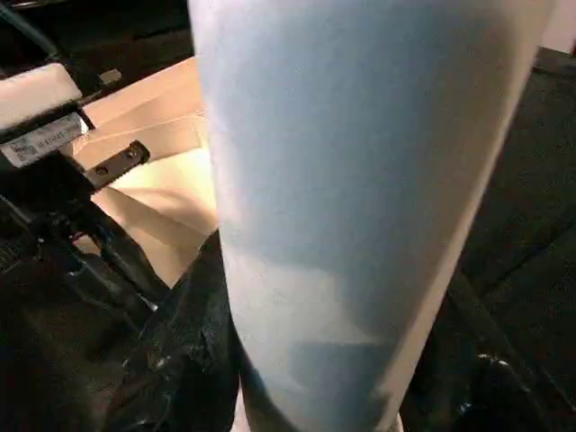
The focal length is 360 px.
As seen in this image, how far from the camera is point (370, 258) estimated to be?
0.05 metres

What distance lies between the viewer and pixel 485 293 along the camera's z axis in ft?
0.63

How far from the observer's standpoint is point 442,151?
0.144ft

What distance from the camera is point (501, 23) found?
0.123ft

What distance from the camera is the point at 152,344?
0.06 meters

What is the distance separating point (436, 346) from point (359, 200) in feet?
0.13

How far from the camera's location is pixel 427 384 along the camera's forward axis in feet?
0.23

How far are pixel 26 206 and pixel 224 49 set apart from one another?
0.19m

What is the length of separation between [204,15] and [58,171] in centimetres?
19.7

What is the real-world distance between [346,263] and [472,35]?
0.03 meters

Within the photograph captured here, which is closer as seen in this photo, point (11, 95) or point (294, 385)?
point (294, 385)

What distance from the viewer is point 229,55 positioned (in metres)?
0.04

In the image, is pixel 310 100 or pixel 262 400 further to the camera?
pixel 262 400

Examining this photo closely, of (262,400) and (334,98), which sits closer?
(334,98)

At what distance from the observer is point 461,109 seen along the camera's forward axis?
0.04m

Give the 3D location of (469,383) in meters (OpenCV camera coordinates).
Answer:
(0.031, 0.028, 0.061)

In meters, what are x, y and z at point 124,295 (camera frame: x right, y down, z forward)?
(-0.092, 0.042, 0.199)
